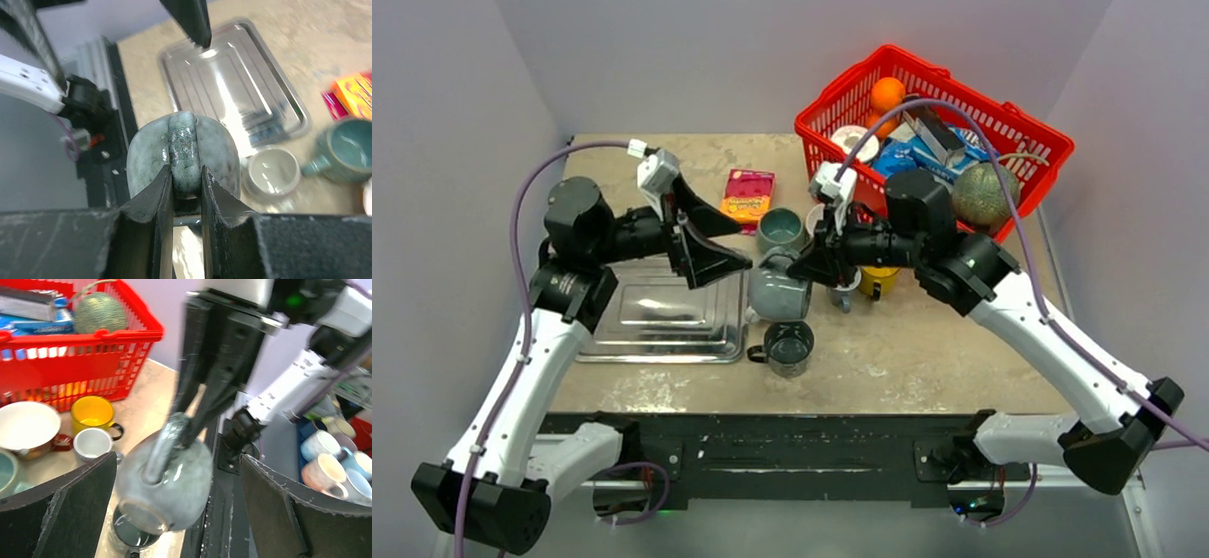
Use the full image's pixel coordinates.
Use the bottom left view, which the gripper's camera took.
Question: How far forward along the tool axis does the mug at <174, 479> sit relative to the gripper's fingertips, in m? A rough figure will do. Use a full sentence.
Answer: Depth-wise, along the approach, the mug at <174, 479> lies in front of the fingers by 0.01 meters.

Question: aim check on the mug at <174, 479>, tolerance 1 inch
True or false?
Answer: False

